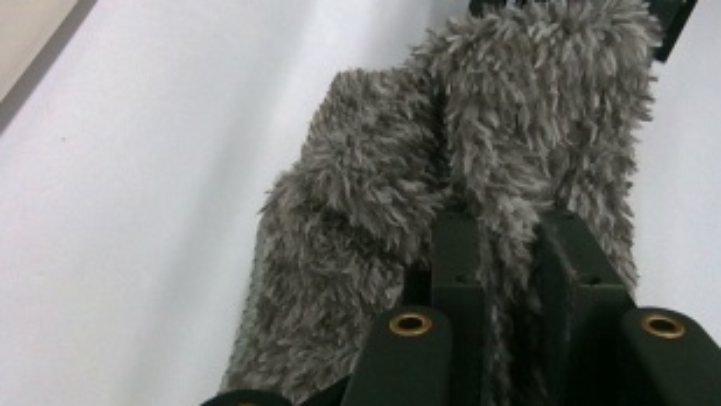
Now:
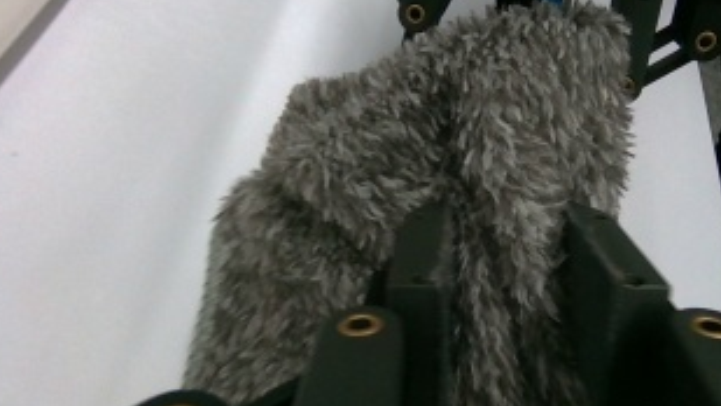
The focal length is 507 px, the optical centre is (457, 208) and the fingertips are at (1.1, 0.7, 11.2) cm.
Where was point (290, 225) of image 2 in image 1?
[326, 218]
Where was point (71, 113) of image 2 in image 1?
[115, 98]
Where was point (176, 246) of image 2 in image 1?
[219, 232]
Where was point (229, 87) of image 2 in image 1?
[268, 71]
